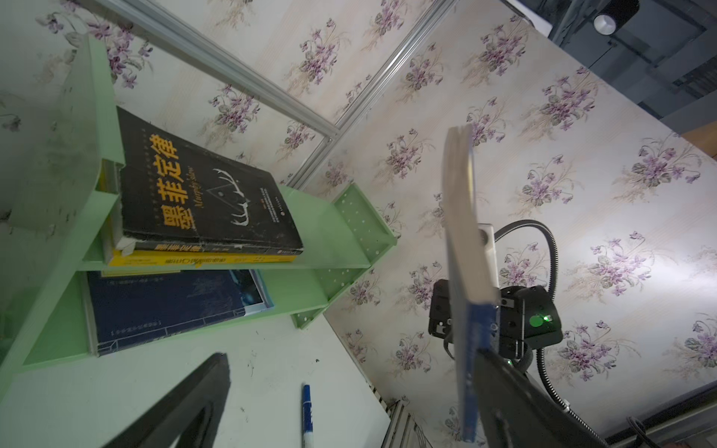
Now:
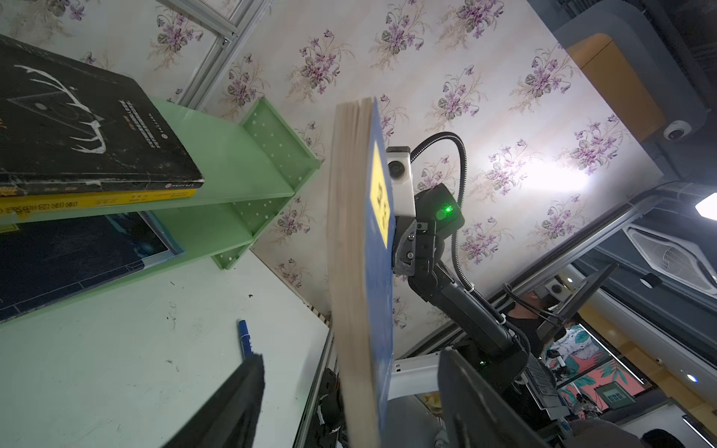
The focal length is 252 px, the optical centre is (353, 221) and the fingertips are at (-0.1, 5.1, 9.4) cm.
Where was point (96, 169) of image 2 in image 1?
[241, 236]
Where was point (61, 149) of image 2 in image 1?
[225, 222]
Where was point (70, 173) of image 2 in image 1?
[227, 238]
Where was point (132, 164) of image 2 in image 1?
[260, 234]
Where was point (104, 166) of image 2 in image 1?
[245, 235]
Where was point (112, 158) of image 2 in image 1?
[250, 229]
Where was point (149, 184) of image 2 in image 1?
[268, 249]
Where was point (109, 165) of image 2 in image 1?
[248, 234]
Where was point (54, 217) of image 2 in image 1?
[210, 268]
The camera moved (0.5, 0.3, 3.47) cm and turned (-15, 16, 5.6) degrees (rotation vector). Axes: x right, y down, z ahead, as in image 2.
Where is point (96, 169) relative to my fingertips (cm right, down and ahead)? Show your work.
In image 1: (241, 236)
Lens distortion: small
Corrected for the turn = (241, 236) rotated by (15, -16, -5.6) degrees = (138, 183)
Parallax in x = 138 − 96 = 42 px
Pixels from centre = 138 − 353 = -215 px
Depth = (focal length × move right − pixels from centre × move ahead) ÷ parallax = (252 × 0.5 − (-215) × 3.47) ÷ 42 = (126 − (-746.05)) ÷ 42 = 872.05 ÷ 42 = 20.8 cm
Right of the camera ≈ -21.2 cm
Down from the camera ≈ -4.0 cm
From the fingertips = (right, down, depth) − fingertips = (-21.2, -4.0, 20.8) − (-0.1, 5.1, 9.4) = (-21.1, -9.1, 11.4) cm
Would closing now pinch that exact spot? no
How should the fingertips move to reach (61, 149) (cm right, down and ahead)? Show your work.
In image 1: (225, 222)
Lens distortion: small
Corrected for the turn = (225, 222) rotated by (15, -16, -5.6) degrees = (109, 167)
Parallax in x = 109 − 61 = 48 px
Pixels from centre = 109 − 353 = -244 px
Depth = (focal length × move right − pixels from centre × move ahead) ÷ parallax = (252 × 0.5 − (-244) × 3.47) ÷ 48 = (126 − (-846.68)) ÷ 48 = 972.68 ÷ 48 = 20.3 cm
Right of the camera ≈ -23.6 cm
Down from the camera ≈ -5.4 cm
From the fingertips = (right, down, depth) − fingertips = (-23.6, -5.4, 20.3) − (-0.1, 5.1, 9.4) = (-23.5, -10.5, 10.9) cm
Would closing now pinch that exact spot? no
